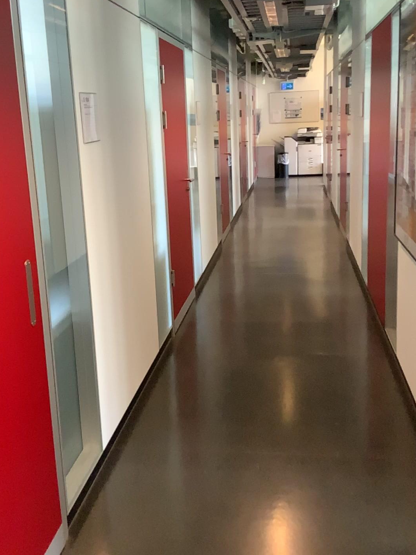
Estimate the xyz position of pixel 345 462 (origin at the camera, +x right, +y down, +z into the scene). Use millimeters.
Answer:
(625, 837, 2909)

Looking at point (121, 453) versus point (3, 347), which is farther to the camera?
point (121, 453)

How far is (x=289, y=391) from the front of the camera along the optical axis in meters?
3.63

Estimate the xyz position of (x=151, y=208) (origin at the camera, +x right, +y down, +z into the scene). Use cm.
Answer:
(-36, -43, 389)

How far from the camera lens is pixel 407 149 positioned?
3.21m

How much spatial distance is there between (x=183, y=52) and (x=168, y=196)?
1.18 meters

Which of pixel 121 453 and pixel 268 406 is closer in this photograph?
pixel 121 453

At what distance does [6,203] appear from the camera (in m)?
1.94

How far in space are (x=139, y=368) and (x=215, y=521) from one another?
133 centimetres

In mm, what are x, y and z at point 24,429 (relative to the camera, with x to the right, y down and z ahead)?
(-614, 508, 2125)

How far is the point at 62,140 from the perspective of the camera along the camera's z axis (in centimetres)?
248

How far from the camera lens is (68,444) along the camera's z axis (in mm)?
2738

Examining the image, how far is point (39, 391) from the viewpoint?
2.22 metres

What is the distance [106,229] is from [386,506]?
1747mm

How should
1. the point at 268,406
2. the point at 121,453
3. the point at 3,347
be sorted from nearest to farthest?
the point at 3,347
the point at 121,453
the point at 268,406

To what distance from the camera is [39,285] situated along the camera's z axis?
2.19 meters

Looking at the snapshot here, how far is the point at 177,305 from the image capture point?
195 inches

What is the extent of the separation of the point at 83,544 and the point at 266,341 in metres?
2.24

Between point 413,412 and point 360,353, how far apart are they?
815mm

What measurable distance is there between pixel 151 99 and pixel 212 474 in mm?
2421

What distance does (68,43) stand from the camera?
252 centimetres

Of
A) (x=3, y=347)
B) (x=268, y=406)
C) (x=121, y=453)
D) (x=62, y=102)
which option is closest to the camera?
(x=3, y=347)
